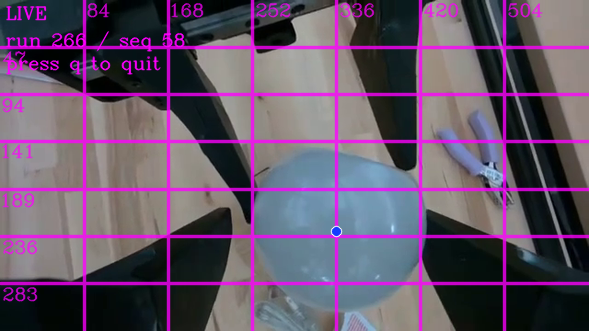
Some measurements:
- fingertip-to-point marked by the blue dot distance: 23 mm.
